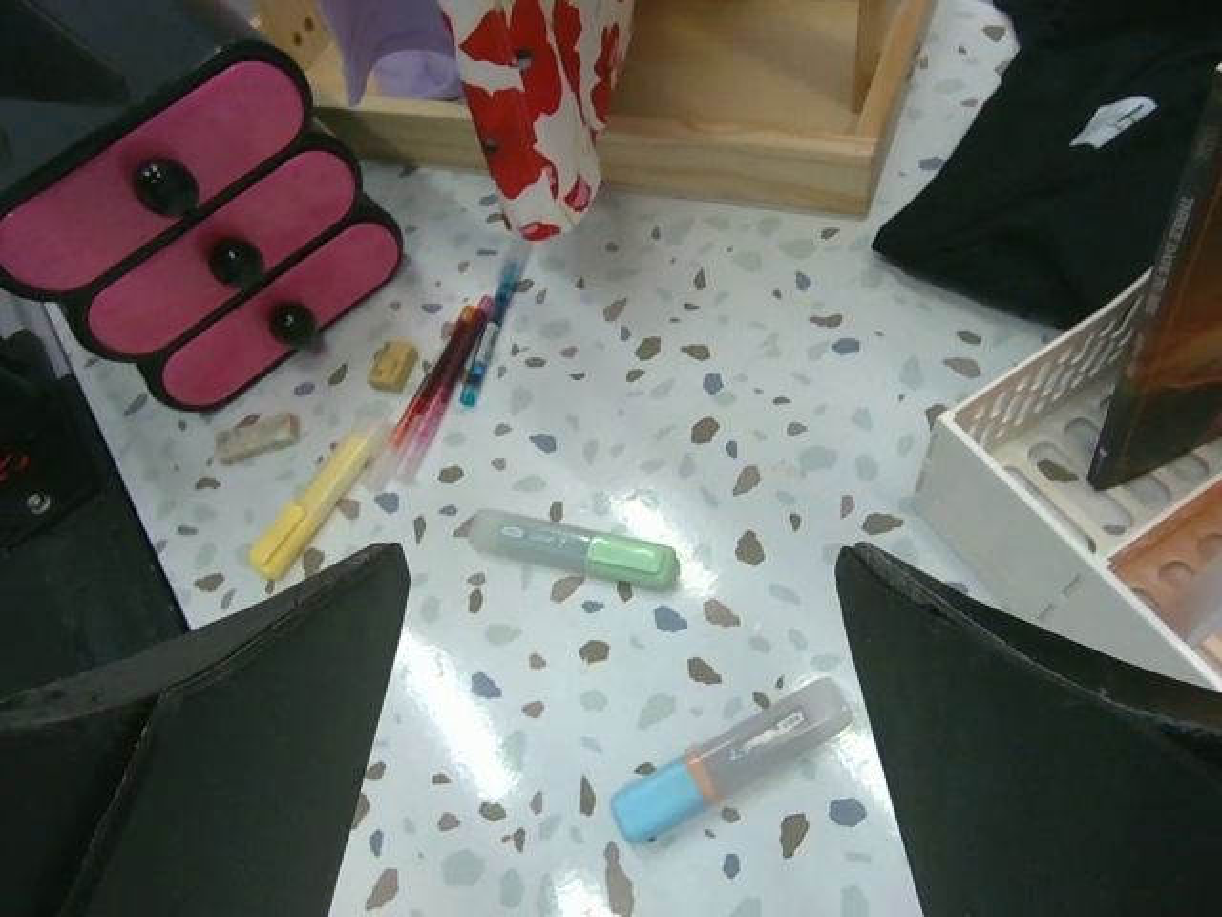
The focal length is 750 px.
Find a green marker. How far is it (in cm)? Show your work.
Location: (617, 558)
Opposite edges: (473, 527), (676, 570)
Size in pixels = √((676 − 473)² + (570 − 527)²) = 208 px
Real size ≈ 11.9 cm
Depth = focal length × real size / size in pixels = 750 × 11.9 / 208 = 42.9 cm
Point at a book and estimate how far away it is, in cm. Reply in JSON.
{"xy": [1165, 411], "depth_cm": 33.1}
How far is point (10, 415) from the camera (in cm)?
51.2
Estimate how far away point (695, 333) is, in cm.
47.1
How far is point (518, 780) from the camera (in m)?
0.368
